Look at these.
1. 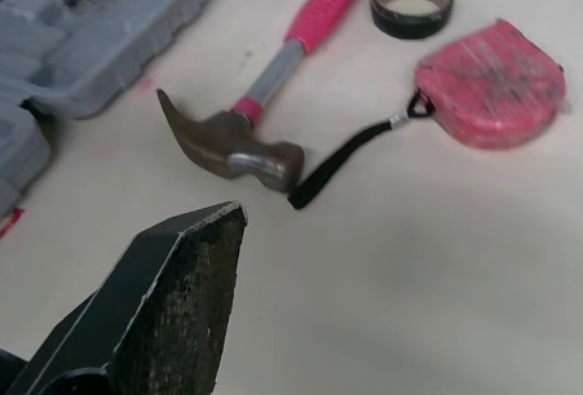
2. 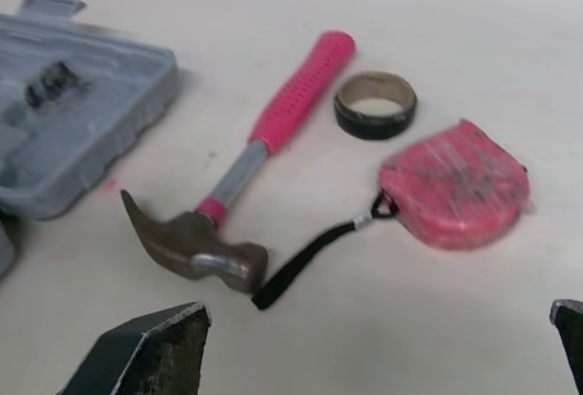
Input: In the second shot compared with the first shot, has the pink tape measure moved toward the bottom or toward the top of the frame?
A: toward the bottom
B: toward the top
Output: A: toward the bottom
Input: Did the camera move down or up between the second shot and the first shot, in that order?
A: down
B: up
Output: A: down
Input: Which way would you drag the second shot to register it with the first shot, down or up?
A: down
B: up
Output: B: up
